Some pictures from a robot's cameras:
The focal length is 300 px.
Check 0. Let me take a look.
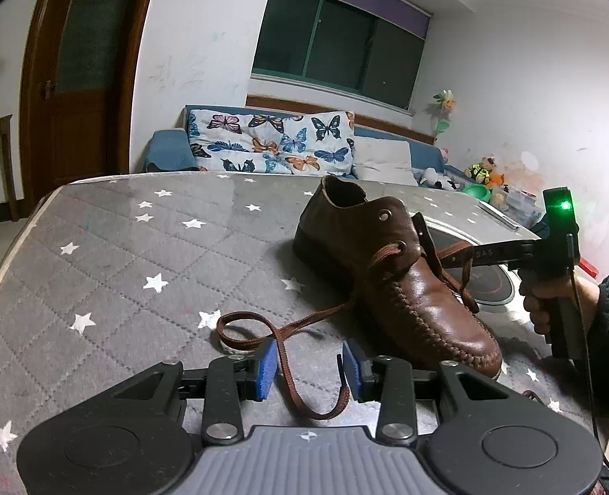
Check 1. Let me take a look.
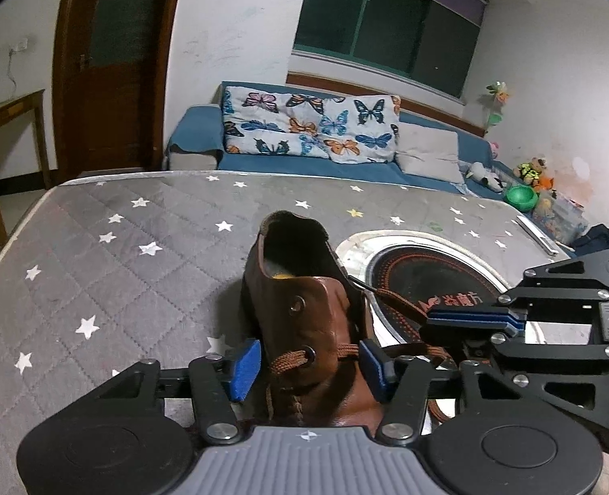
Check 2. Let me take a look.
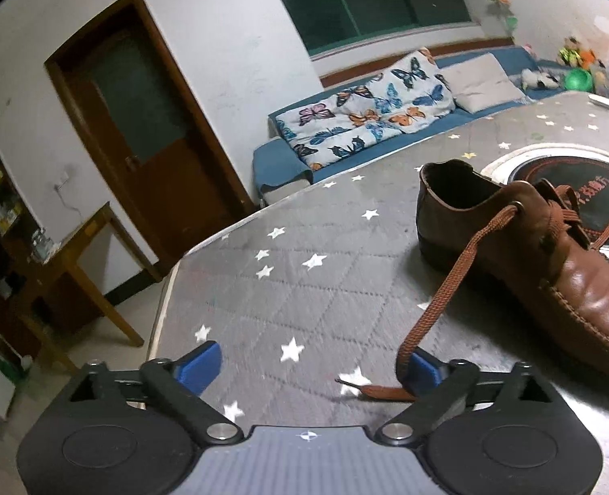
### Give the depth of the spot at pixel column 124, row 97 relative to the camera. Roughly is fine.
Its depth is about 182 centimetres.

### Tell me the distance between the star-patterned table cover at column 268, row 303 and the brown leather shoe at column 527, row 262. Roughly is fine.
My estimate is 25 centimetres.

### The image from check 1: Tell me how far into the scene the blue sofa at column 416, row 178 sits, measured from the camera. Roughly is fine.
I'd say 184 centimetres.

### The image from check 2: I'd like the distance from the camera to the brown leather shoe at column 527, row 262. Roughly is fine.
Somewhere near 14 centimetres.

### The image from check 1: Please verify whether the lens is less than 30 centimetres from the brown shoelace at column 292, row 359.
yes

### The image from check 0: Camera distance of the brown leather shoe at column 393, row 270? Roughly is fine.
It's about 21 centimetres away.

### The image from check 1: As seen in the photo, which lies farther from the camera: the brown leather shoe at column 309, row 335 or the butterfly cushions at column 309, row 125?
Probably the butterfly cushions.

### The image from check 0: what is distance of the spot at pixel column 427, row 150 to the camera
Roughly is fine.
Roughly 255 centimetres.

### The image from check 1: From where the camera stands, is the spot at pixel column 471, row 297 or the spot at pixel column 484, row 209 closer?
Going with the spot at pixel column 471, row 297.

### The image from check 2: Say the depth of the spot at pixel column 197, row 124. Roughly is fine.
It's about 182 centimetres away.

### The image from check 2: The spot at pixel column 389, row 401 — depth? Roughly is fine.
Looks like 18 centimetres.

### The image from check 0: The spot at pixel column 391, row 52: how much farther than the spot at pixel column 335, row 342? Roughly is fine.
Estimated 252 centimetres.

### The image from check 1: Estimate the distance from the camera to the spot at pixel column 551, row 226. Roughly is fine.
163 centimetres or so.

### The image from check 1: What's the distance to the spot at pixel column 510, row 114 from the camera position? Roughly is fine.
It's about 216 centimetres away.

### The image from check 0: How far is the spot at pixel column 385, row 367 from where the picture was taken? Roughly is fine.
10 centimetres from the camera.

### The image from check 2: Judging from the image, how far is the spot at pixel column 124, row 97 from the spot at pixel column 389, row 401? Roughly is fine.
254 centimetres or so.

